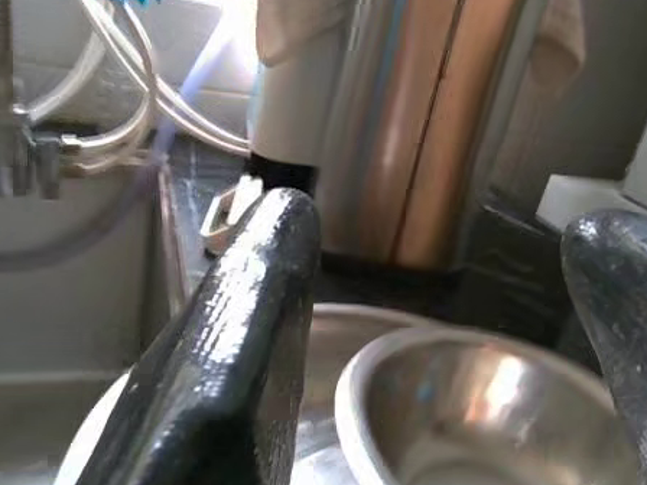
Q: Which is the closer of the two, the shiny steel bowl at column 498, row 451 or point column 597, row 272?
A: point column 597, row 272
Q: How far away from the viewer does point column 239, row 85 sit, in millimetres? Just the number.
A: 523
Q: How far away from the viewer does point column 345, row 250 sit, in millimetres? Just the number.
A: 380
Q: Which is at less depth: point column 48, row 58 or point column 470, row 58?
A: point column 470, row 58
Q: In this image, which is closer: point column 185, row 150 or point column 29, row 126?
A: point column 29, row 126
